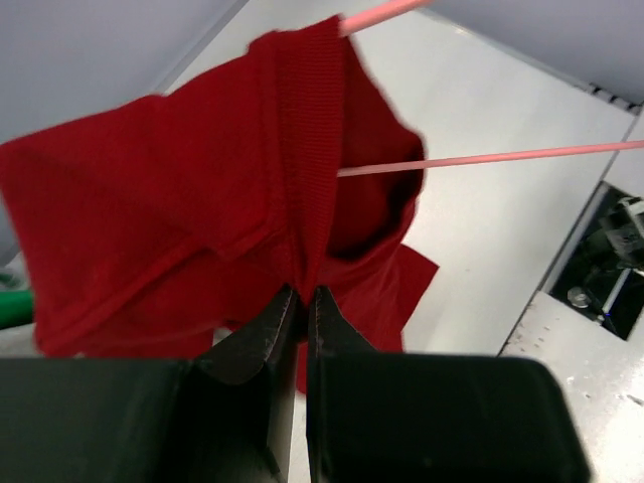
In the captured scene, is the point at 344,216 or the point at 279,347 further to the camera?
the point at 344,216

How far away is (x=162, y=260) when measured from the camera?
0.502 ft

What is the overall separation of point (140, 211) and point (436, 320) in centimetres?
49.3

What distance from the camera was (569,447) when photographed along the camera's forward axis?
1.17 inches

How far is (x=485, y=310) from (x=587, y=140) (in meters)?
0.331

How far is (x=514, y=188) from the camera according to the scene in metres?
0.610

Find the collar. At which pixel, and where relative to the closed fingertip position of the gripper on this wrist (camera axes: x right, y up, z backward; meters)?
(302, 292), offset (0.000, 0.002, 0.020)

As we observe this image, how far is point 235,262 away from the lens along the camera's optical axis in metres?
0.156

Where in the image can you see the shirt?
[181,201]

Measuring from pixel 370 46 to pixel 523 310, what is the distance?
20.22 inches

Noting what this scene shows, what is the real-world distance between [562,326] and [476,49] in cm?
48.4

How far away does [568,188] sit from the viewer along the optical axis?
60.3cm

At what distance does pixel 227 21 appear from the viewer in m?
0.748

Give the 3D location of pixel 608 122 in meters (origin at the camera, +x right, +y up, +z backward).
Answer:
(0.470, 0.203, -0.630)

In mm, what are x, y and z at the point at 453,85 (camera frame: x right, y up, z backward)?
(231, 279, -669)

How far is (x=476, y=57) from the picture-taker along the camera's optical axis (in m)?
0.681

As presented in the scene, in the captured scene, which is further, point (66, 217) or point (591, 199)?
point (591, 199)

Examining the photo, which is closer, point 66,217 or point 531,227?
point 66,217

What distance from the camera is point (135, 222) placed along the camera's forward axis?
0.149 m
